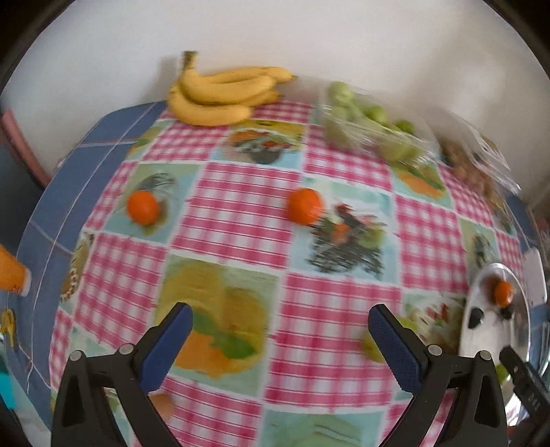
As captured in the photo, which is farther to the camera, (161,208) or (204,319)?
(161,208)

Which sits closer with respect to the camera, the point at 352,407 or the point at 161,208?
the point at 352,407

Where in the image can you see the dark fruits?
(476,318)

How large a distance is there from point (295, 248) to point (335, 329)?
0.285ft

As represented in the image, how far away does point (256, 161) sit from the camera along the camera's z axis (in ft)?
0.84

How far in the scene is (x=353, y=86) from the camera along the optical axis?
251 millimetres

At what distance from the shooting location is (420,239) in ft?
0.71

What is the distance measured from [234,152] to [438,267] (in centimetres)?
30.2

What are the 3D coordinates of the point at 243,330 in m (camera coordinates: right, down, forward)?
(-0.030, 0.078, 0.172)

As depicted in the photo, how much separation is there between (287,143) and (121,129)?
1.216 ft

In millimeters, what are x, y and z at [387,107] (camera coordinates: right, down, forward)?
(192, -238, 283)

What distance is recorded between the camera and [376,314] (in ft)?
0.31

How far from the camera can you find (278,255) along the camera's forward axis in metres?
0.20

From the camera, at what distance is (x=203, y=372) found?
0.500ft

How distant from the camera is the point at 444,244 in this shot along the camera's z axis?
8.49 inches

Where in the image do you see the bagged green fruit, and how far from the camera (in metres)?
(371, 129), 0.219 metres

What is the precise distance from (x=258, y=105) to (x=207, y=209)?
0.24 meters

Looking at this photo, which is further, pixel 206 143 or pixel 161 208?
pixel 206 143

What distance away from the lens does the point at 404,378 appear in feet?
0.20
